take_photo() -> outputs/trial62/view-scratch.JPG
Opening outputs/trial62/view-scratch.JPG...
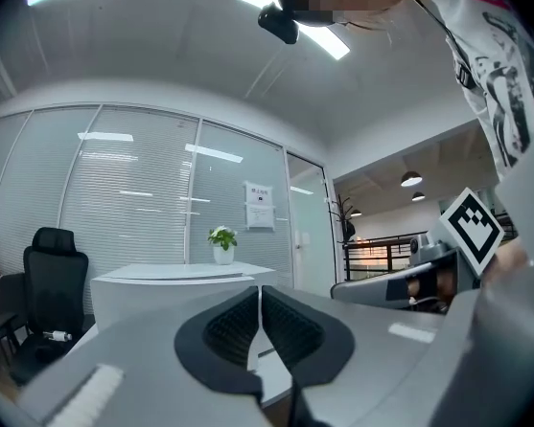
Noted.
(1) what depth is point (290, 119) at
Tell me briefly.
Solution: Depth: 2.17 metres.
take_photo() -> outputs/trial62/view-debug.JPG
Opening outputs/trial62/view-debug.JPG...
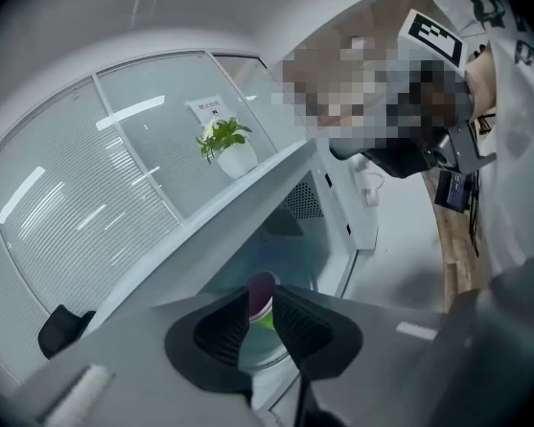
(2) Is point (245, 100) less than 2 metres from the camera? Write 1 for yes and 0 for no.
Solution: 1
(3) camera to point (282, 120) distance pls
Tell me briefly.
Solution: It's 1.61 metres away.
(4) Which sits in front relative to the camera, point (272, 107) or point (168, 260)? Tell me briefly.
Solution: I'd say point (168, 260).
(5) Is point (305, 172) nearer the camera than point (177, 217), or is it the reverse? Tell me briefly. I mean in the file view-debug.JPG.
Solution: It's point (305, 172).
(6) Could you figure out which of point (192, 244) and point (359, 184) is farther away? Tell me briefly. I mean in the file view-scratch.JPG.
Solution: Point (359, 184) is the farther one.
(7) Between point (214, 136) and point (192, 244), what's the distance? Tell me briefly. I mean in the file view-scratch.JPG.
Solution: About 1.10 metres apart.
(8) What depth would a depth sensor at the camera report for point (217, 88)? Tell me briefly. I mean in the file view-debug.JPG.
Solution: 1.03 metres.
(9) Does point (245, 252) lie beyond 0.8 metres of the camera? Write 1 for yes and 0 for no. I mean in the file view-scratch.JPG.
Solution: 1
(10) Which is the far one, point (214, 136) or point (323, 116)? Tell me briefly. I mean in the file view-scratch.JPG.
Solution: Point (323, 116) lies farther out.
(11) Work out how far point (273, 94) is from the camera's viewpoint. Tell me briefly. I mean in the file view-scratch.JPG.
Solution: It's about 1.97 metres away.
